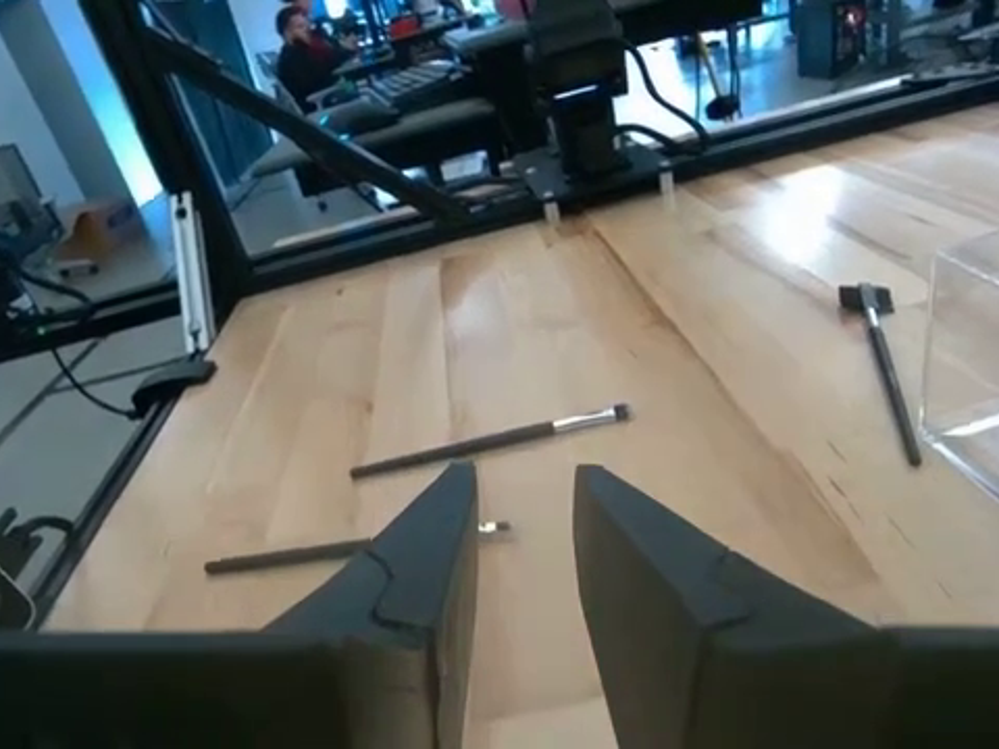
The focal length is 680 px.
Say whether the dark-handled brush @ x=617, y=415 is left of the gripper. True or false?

false

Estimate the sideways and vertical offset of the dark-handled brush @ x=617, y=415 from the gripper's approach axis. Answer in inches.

right: 2.5in, then down: 3.1in

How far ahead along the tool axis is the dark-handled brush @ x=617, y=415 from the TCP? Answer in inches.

8.3in

